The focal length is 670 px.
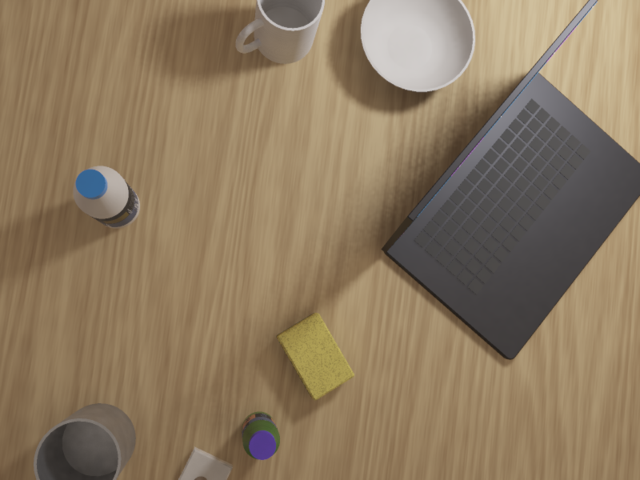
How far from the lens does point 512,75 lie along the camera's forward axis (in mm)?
950

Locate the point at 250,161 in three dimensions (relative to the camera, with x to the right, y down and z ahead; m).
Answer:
(-0.091, -0.104, 0.890)

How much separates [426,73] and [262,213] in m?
0.30

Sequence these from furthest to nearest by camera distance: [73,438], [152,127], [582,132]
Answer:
[582,132]
[152,127]
[73,438]

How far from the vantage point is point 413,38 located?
931mm

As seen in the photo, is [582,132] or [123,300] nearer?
[123,300]

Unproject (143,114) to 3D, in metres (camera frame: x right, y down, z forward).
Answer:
(-0.230, -0.164, 0.877)

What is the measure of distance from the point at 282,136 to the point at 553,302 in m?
0.43

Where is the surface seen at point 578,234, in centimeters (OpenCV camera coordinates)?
(35.6, -0.7, 92.7)

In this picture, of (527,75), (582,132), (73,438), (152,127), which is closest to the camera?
(527,75)

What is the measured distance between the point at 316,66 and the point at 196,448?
523 millimetres

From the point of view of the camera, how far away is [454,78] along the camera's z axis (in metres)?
0.89

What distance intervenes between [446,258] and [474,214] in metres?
0.07

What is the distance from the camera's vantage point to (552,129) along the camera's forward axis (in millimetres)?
936

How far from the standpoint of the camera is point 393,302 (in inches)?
35.29

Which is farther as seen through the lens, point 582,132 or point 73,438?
point 582,132

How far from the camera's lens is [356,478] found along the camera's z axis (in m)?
0.87

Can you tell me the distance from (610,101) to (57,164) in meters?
0.77

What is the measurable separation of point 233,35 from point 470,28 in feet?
1.04

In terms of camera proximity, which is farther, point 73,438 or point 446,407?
point 446,407

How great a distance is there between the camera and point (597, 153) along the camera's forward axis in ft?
3.09

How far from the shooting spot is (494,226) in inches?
35.88

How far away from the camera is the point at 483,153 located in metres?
0.92
